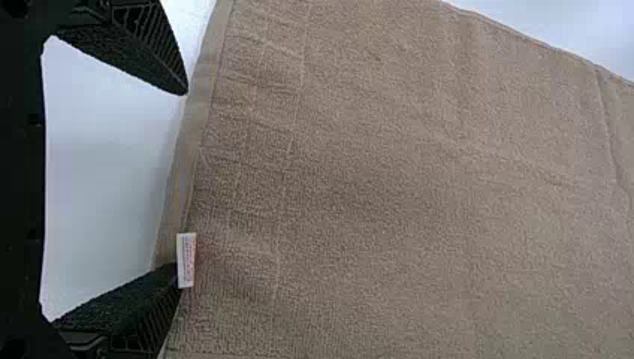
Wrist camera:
**Quick check: how far is the surface at x=426, y=172 from the surface at x=494, y=124 in inches?**
Around 3.8 inches, point to point.

**I want the one farther from the camera, the surface at x=198, y=39 or the surface at x=576, y=322.**
Farther: the surface at x=576, y=322

**In this image, is the surface at x=365, y=124 over 20 inches away from the camera? Yes or no?**
no

**Estimate the distance that separates the surface at x=163, y=196 and the surface at x=196, y=136. I need it in inches.**
Straight line: 1.6 inches.

**Which of the surface at x=426, y=172 and the surface at x=494, y=124 is at the greater distance from the camera?**
Looks like the surface at x=494, y=124.

**Need depth of the surface at x=163, y=196 from the camera. I need it in inches.**
The surface at x=163, y=196 sits about 7.4 inches away.

